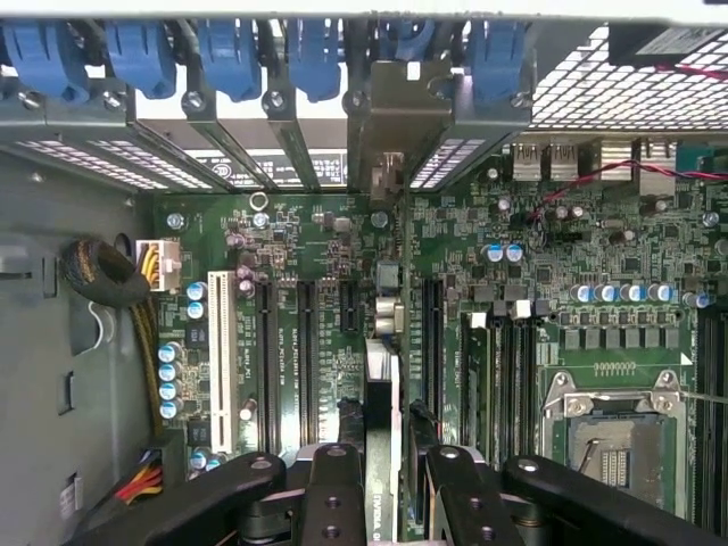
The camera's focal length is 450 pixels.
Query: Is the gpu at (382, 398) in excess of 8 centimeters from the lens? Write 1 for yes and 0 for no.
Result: 1
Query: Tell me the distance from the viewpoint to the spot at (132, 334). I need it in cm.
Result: 20.8
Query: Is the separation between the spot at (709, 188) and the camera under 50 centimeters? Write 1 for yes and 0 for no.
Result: 1
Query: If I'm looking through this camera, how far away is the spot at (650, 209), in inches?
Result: 8.7
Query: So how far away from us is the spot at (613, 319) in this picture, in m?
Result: 0.226
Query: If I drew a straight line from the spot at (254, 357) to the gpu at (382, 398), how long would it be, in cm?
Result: 9.9
